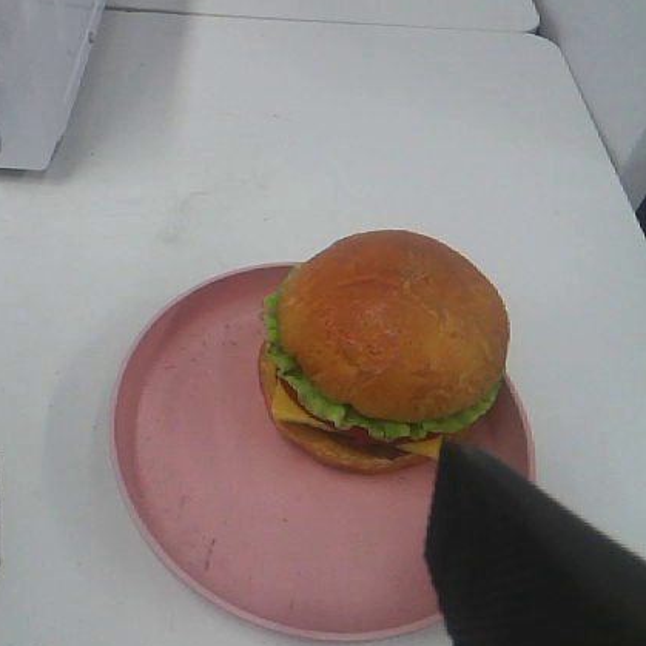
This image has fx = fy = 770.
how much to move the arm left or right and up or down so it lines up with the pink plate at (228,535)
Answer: right 1.1 centimetres, down 16.2 centimetres
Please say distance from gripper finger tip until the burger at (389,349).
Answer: 22.2 centimetres
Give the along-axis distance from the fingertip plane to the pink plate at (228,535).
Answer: 20.0 centimetres
